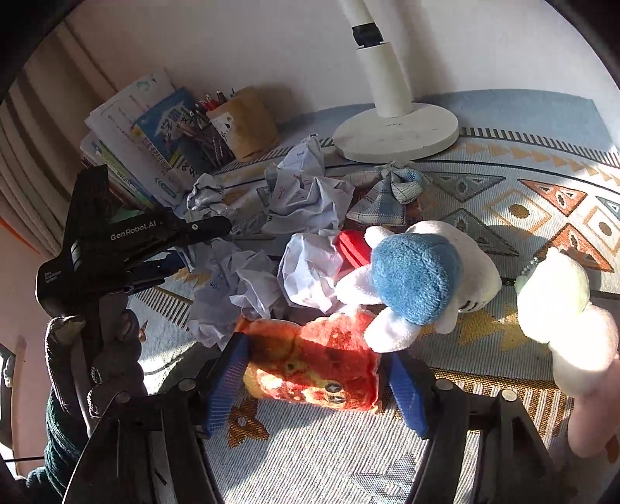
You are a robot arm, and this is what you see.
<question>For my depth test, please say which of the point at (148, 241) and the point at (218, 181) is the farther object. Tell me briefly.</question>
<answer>the point at (218, 181)</answer>
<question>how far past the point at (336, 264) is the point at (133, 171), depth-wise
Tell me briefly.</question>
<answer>Looks like 23.0 cm.</answer>
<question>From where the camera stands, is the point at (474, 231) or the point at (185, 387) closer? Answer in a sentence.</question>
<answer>The point at (185, 387) is closest.</answer>
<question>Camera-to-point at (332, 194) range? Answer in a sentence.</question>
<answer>It's about 14.7 cm away.</answer>
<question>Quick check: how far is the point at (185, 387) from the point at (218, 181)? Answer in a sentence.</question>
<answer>It's about 40.2 cm.</answer>
